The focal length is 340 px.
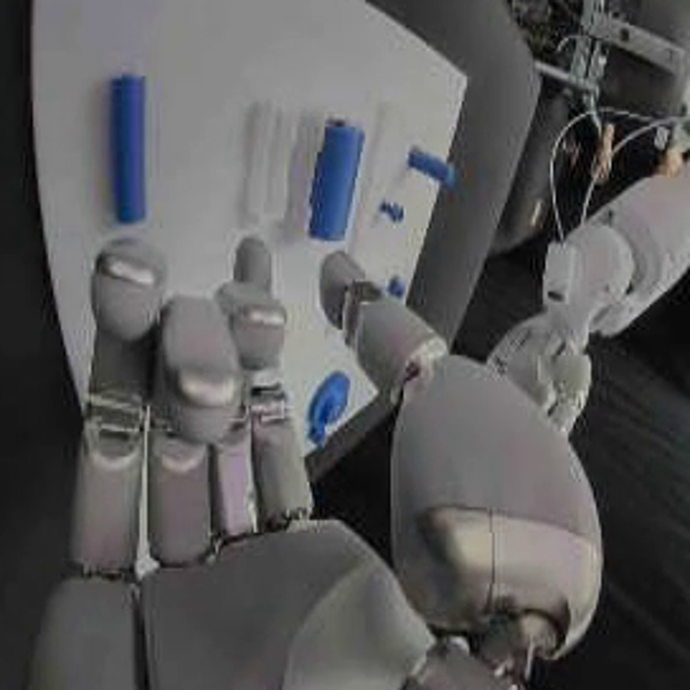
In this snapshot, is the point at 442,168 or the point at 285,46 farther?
the point at 442,168

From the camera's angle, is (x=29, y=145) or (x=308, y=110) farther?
(x=308, y=110)

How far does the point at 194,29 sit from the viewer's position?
11.9 cm

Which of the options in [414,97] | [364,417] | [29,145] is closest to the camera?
[29,145]

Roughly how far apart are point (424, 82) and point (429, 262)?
0.242 meters

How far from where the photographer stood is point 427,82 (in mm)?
272

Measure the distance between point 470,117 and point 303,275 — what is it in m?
0.298

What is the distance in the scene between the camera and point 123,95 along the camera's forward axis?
100 mm

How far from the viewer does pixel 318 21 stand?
16.5 cm

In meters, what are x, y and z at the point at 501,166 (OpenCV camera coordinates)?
(0.299, -0.267, 0.581)

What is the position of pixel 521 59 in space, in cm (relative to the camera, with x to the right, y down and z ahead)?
(29.7, -36.8, 44.7)

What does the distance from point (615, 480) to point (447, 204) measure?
5.428 feet

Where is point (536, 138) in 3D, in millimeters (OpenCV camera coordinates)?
(843, -703, 1260)

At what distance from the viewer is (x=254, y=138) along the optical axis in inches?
6.83

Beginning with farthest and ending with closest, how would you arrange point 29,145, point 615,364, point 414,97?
point 615,364 > point 414,97 > point 29,145

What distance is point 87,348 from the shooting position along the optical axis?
148 millimetres

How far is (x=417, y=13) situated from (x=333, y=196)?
0.158 m

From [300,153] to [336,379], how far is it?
0.214 m

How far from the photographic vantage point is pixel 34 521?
0.518 feet

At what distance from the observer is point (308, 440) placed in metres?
0.402

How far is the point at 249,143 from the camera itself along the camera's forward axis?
6.81 inches

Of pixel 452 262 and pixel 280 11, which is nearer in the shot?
pixel 280 11

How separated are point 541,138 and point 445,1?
1.379m
